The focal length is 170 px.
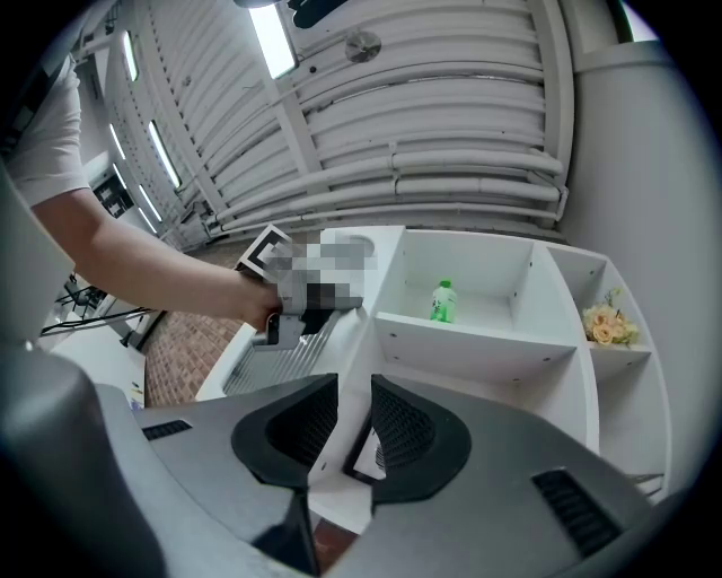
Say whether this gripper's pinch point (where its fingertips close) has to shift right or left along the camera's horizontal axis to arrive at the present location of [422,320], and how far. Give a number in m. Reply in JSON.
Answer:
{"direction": "right", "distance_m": 0.120}

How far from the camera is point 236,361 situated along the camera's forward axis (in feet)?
0.996

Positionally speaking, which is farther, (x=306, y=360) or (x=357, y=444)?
(x=357, y=444)

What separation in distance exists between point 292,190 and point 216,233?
190.7 centimetres

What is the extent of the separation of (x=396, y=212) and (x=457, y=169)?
1.833 feet

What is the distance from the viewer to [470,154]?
0.642 meters

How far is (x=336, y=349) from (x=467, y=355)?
25.7cm

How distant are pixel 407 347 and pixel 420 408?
0.313 m

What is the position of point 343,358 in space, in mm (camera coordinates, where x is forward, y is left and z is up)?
(258, 23, -109)

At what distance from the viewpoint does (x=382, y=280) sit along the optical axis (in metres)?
0.357

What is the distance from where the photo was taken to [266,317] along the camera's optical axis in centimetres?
21.2

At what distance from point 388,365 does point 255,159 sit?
2313 mm

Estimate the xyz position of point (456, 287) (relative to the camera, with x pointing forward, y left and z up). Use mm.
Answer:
(556, -347, 8)

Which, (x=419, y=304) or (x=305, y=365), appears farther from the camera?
(x=419, y=304)

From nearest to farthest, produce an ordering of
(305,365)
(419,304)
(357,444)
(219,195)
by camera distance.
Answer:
1. (305,365)
2. (357,444)
3. (419,304)
4. (219,195)

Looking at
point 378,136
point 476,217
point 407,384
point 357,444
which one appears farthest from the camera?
point 378,136

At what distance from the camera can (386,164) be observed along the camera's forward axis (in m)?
0.858

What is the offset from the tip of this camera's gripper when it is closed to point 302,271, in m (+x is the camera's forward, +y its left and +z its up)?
(0.112, 0.066, 0.077)

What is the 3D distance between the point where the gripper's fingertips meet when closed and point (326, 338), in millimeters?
198

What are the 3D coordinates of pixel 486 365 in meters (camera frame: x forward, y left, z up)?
(0.297, -0.275, -0.162)

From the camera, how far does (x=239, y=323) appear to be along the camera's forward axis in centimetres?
86.8

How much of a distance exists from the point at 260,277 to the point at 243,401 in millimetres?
170

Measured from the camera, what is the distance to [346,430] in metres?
0.278

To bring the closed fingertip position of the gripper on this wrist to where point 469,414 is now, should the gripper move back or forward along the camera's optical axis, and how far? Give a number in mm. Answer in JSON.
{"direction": "back", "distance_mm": 53}

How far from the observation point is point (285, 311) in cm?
21.0

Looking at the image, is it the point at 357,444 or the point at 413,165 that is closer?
the point at 357,444

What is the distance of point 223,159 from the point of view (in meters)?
1.535
